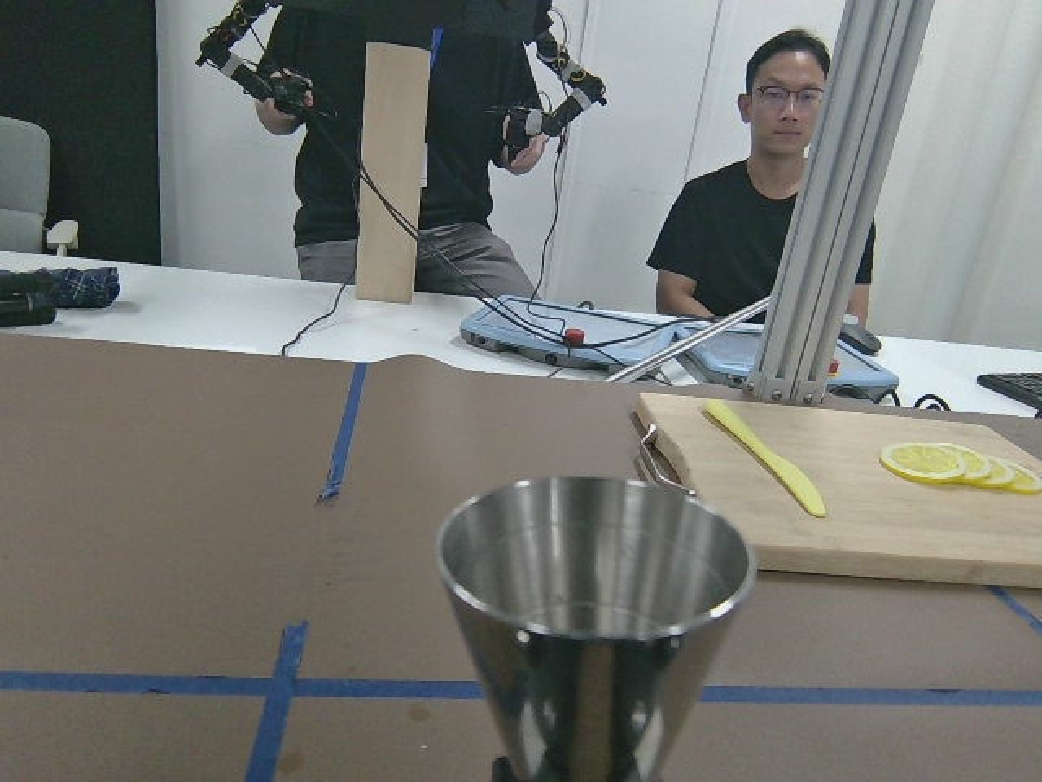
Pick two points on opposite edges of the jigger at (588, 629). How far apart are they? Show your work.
Physical size ≈ 4.9 cm
Opposite edges: (461, 629), (723, 629)
Size in pixels = 723 − 461 = 262 px
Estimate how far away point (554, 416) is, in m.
0.621
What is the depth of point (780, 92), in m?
1.589
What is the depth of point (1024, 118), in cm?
229.3
